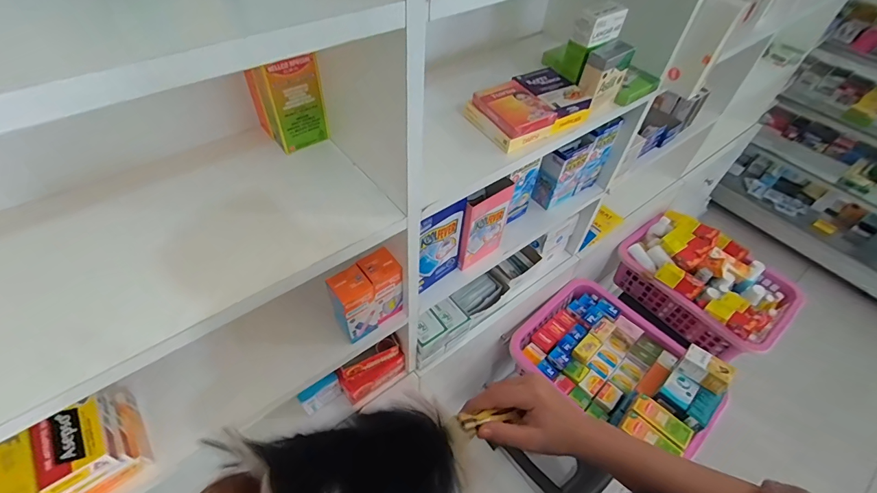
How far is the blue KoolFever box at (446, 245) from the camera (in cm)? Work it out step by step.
Opposite edges: (465, 198), (419, 292)
Actual size ≈ 15.4 cm
Size in pixels = √((465 - 419)² + (292 - 198)²) = 105 px
Focal length ≈ 410 px
Distance = focal length · actual size / size in pixels = 410 · 15.4 / 105 = 60.1 cm
